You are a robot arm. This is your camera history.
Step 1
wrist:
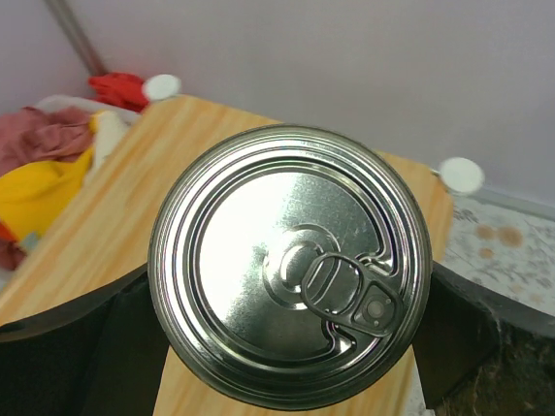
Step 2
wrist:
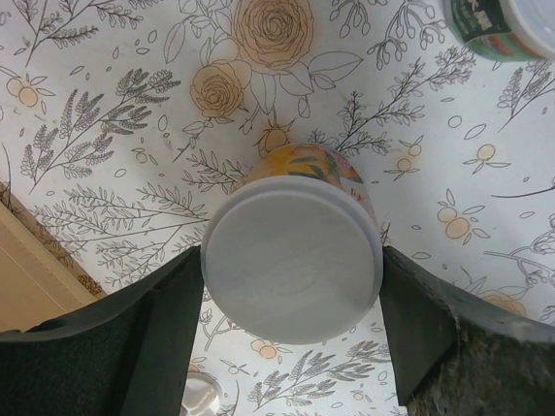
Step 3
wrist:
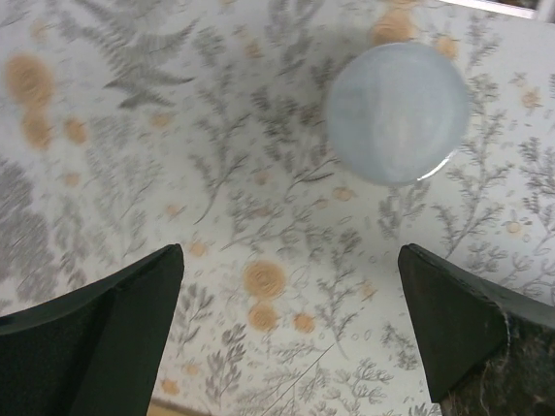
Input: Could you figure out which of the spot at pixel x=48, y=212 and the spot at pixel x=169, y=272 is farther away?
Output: The spot at pixel x=48, y=212.
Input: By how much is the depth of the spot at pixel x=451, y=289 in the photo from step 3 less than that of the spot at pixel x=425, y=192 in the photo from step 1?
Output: 211 millimetres.
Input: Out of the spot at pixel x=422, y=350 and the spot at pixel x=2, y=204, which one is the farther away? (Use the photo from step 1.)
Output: The spot at pixel x=2, y=204.
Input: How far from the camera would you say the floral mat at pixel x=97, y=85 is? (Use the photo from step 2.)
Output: 200 millimetres.
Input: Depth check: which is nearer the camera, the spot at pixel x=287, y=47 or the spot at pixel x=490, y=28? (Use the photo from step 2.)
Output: The spot at pixel x=490, y=28.
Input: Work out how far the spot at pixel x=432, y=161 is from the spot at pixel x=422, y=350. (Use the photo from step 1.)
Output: 622 millimetres.
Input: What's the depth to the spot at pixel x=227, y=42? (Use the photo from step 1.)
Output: 650 millimetres.
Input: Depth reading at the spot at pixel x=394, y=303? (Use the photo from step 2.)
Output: 119 millimetres.
